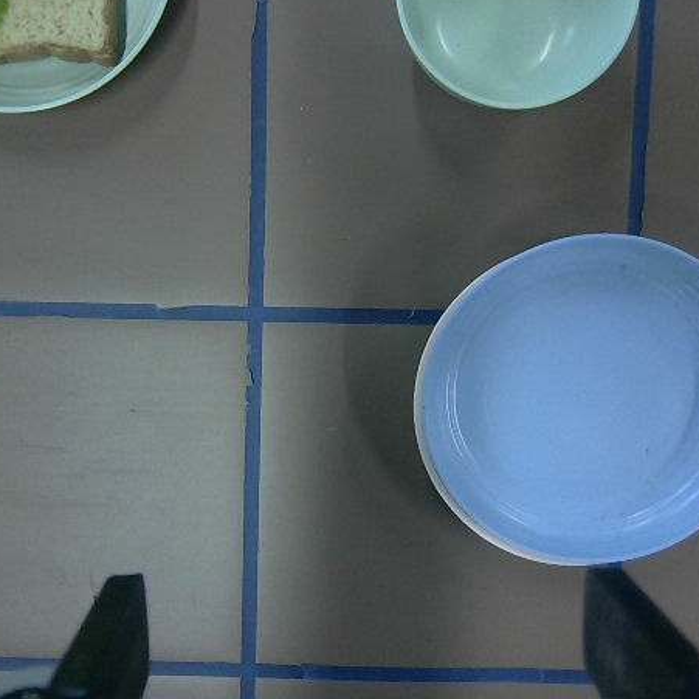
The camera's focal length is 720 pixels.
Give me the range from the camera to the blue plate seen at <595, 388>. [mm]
461

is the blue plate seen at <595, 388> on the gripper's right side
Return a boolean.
true

